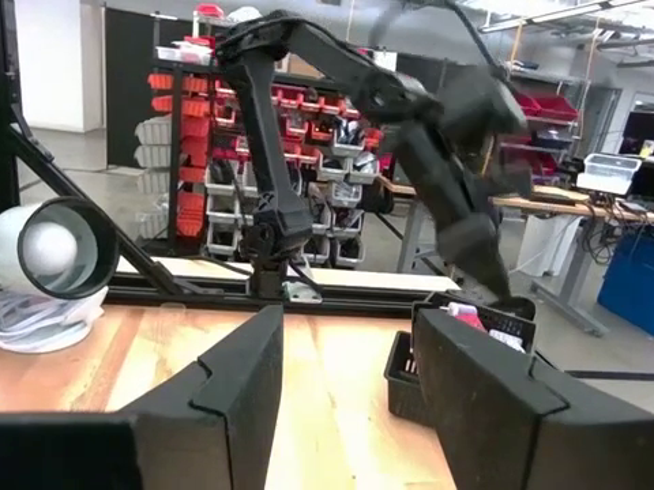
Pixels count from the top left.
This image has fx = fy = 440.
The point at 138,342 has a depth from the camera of 0.54 m.
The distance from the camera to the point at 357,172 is 2.20 m.
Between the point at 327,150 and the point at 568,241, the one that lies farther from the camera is the point at 568,241.
